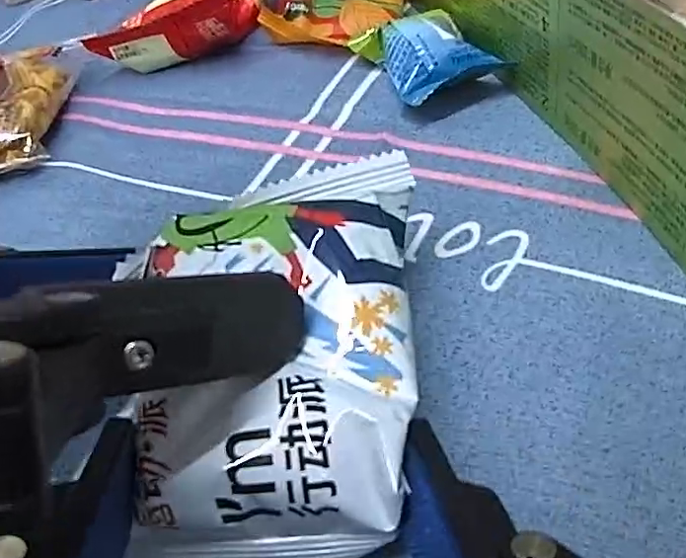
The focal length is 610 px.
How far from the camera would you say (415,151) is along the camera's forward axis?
0.212 metres

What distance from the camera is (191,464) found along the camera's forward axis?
0.105m

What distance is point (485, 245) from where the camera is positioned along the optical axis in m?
0.179

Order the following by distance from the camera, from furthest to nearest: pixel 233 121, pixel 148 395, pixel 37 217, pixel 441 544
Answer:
pixel 233 121 → pixel 37 217 → pixel 148 395 → pixel 441 544

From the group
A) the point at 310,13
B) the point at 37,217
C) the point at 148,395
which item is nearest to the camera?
the point at 148,395

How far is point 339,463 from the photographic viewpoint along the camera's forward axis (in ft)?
0.349

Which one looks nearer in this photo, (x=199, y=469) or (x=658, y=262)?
(x=199, y=469)

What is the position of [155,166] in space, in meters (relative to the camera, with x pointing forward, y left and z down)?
(0.228, 0.073, -0.045)

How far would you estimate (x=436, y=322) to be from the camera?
0.534 ft

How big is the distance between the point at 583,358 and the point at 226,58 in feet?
0.716

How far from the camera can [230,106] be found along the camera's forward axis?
24.9cm

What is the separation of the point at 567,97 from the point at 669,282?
0.243 feet

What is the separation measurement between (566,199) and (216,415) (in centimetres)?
13.4

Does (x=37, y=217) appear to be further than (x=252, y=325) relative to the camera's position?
Yes

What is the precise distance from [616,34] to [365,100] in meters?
0.111

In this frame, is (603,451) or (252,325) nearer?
(252,325)

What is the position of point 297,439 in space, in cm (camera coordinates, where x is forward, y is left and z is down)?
(10.6, 0.8, 2.9)

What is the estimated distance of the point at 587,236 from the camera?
176 millimetres

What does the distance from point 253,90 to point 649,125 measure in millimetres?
168

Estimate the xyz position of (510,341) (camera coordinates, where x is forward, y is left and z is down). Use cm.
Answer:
(15.5, -4.4, 1.6)

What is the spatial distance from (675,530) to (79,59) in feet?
1.058

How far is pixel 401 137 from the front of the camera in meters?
0.219

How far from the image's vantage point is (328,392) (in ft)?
0.364
